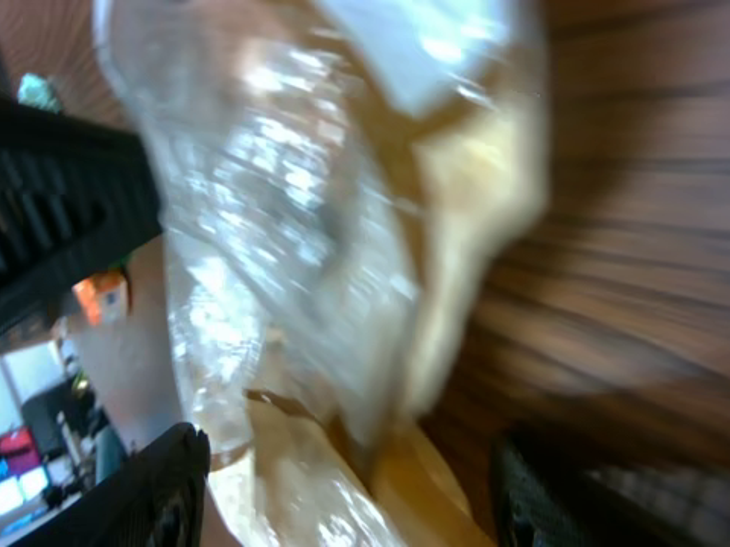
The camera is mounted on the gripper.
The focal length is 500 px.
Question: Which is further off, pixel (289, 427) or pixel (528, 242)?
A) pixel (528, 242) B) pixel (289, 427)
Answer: B)

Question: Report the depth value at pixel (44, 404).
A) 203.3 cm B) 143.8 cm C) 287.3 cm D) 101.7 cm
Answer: C)

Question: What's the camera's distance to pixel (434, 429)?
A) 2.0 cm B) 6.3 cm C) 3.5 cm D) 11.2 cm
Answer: D)

